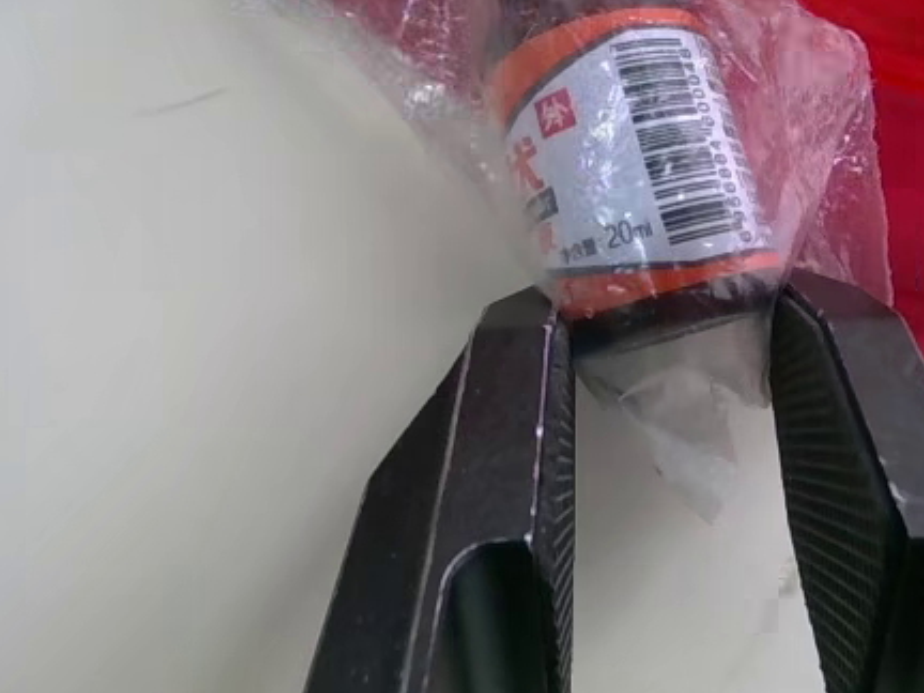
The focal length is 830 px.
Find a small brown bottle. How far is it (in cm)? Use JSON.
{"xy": [604, 90], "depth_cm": 8.2}
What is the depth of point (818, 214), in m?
0.094
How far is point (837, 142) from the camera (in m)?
0.096
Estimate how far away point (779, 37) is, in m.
0.095
